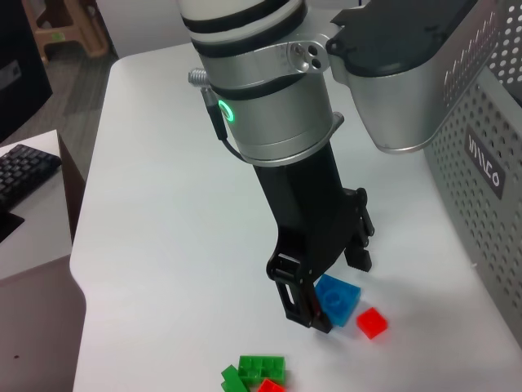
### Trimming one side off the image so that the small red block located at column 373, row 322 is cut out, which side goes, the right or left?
Right

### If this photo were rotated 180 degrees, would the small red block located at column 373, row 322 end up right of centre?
No

